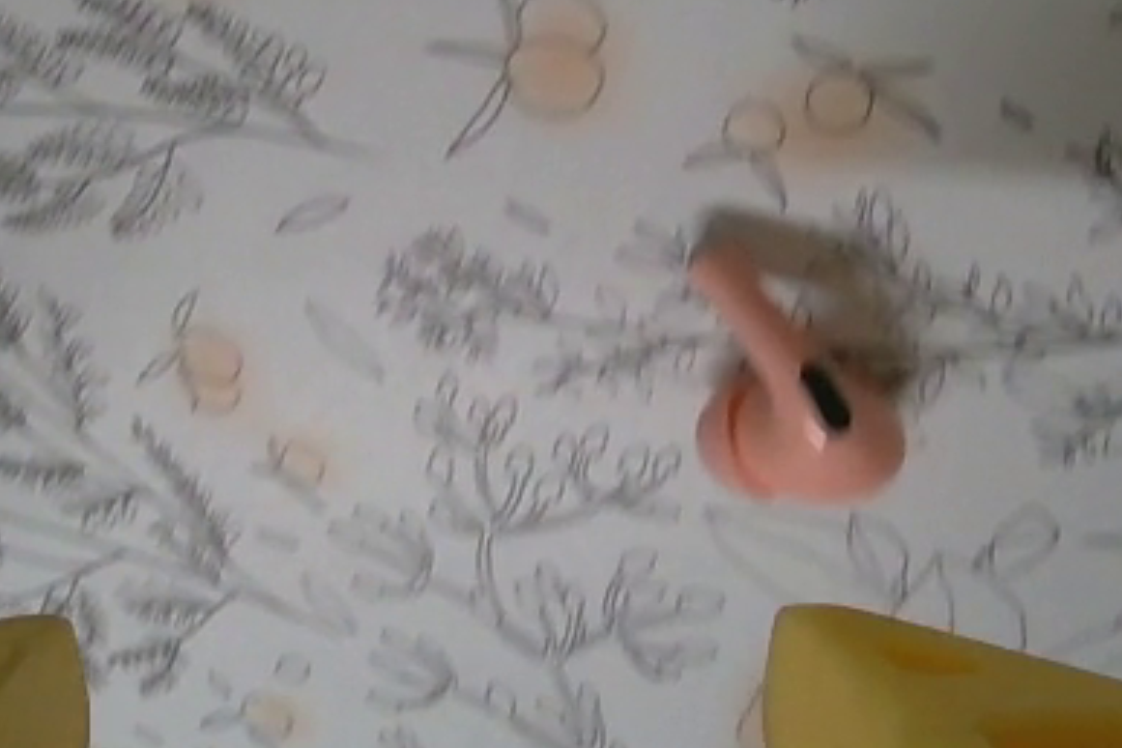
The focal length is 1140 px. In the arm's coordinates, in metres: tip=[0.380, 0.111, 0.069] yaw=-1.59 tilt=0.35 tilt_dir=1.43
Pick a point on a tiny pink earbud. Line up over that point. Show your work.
Tiny pink earbud: pixel (798, 433)
Where the gripper would land: (568, 350)
Error right in the picture ≈ 0.028 m
Error up in the picture ≈ 0.002 m
Picture right, in the arm's axes = (cos(yaw), sin(yaw)) = (cos(-1.59), sin(-1.59)) = (-0.019, -1.000)
Picture up, in the arm's axes = (-sin(yaw), cos(yaw)) = (1.000, -0.019)
Move = error right × picture right + error up × picture up = 0.028 × (-0.019, -1.000) + 0.002 × (1.000, -0.019) = (0.001, -0.028) m
Target = tip + move = (0.380, 0.111) + (0.001, -0.028) = (0.381, 0.083) m
Distance to move = √(0.001² + (-0.028)²) = 0.028 m
Lined up before the move (within 0.02 m)? 0.028 ≥ 0.02, so no
